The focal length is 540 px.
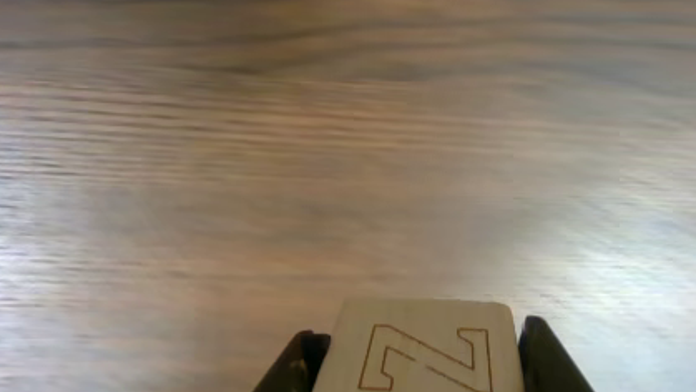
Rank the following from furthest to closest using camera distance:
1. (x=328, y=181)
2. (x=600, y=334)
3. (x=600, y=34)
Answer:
(x=600, y=334), (x=328, y=181), (x=600, y=34)

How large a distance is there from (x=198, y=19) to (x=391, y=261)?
0.258 feet

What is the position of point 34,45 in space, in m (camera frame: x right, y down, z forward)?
(-0.068, -0.033, 0.124)

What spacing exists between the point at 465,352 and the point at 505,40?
0.07 m

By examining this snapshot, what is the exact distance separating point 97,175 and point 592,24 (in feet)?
0.41

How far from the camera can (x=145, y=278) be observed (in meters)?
0.16

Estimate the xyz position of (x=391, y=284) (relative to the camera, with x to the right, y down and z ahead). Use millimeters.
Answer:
(13, 25, 155)

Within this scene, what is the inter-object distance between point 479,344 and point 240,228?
0.263 feet

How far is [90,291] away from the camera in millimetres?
159

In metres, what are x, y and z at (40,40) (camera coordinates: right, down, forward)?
(-0.066, -0.034, 0.123)

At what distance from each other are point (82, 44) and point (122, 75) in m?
0.01

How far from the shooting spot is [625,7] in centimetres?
11.4

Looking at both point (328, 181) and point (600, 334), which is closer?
point (328, 181)

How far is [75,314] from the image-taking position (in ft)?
0.54

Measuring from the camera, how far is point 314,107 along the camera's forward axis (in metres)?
0.13

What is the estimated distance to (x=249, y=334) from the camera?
16.6cm

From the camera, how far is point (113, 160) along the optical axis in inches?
5.42

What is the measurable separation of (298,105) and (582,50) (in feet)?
0.22

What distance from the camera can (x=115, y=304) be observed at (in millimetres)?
161

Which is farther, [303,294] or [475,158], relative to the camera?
[303,294]

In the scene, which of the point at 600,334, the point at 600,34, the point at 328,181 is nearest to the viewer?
the point at 600,34

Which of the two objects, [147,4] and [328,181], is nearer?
[147,4]

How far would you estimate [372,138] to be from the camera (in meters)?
0.13
